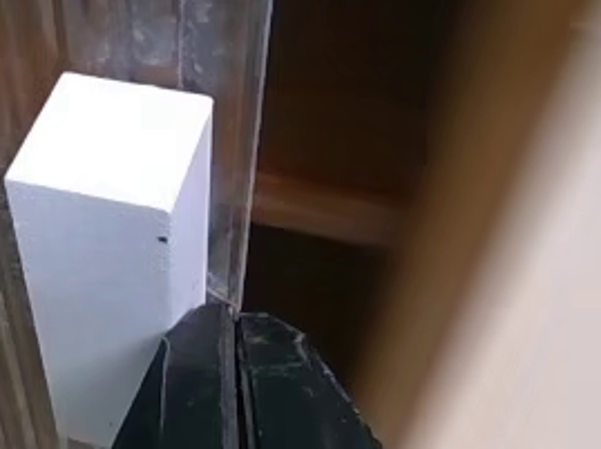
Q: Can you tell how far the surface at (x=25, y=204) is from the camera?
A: About 9.4cm
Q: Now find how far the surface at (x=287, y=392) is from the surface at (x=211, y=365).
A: About 0.9cm
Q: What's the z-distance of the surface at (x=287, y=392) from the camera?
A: About 9.1cm
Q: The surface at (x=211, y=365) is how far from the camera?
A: About 9.5cm
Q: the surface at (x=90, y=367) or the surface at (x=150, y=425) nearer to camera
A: The surface at (x=150, y=425)
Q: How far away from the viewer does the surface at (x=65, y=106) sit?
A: About 10.0cm
